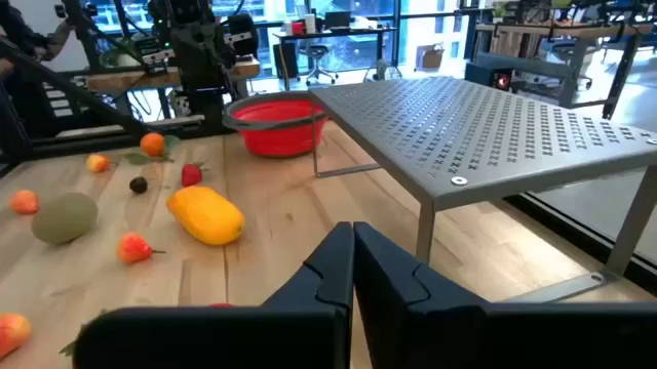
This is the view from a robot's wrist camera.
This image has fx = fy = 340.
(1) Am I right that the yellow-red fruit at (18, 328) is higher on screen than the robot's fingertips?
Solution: no
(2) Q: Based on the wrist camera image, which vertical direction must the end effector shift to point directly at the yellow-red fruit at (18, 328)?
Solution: down
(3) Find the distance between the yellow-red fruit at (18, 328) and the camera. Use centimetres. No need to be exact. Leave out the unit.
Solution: 27
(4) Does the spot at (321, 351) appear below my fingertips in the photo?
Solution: yes
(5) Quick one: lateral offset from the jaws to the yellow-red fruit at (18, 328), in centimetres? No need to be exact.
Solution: 26 to the left
